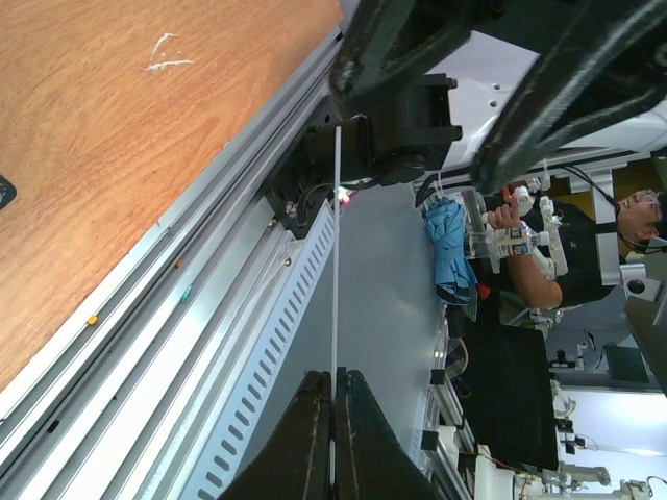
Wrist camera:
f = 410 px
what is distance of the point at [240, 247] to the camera 33.1 centimeters
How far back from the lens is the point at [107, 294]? 23.5 centimeters
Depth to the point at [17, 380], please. 19.0 centimeters
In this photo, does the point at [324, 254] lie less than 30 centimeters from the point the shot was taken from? nope
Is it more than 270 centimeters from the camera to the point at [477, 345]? nope
